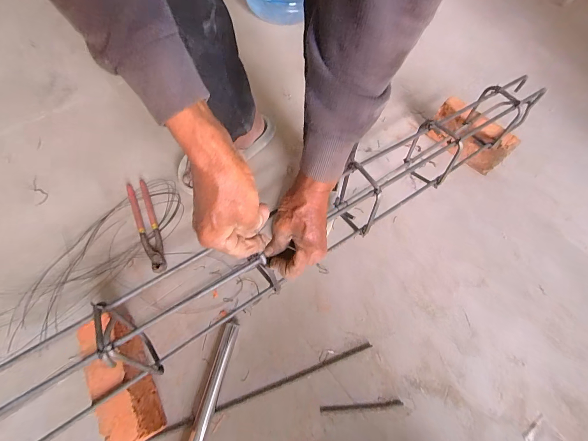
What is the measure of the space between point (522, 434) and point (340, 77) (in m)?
0.628

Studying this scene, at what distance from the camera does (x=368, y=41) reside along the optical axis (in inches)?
8.83

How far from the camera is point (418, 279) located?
0.599 m

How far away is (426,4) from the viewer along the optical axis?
209mm

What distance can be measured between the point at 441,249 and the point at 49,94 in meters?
1.060

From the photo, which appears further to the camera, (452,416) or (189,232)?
(189,232)

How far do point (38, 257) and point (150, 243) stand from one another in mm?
205

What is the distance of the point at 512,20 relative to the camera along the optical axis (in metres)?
1.173

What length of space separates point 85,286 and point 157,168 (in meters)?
0.297

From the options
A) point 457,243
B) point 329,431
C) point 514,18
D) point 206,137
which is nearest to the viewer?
point 206,137

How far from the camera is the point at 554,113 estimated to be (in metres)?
0.947

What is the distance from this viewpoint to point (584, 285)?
2.017 ft

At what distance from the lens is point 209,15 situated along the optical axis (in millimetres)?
382

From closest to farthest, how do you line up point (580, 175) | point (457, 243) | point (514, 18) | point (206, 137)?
1. point (206, 137)
2. point (457, 243)
3. point (580, 175)
4. point (514, 18)

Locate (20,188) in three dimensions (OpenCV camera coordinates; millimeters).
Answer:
(-594, -69, 631)

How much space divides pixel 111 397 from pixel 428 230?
2.163 feet

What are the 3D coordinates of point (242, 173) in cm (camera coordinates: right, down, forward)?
(-4.7, -4.3, 26.3)

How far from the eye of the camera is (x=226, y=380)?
49.8 cm

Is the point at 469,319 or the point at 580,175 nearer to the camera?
the point at 469,319

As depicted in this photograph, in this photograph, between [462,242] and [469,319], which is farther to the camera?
[462,242]

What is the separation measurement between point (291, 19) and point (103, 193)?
30.69 inches

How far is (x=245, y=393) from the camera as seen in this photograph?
496 millimetres

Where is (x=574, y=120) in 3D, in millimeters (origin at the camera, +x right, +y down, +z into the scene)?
(889, -317, 923)
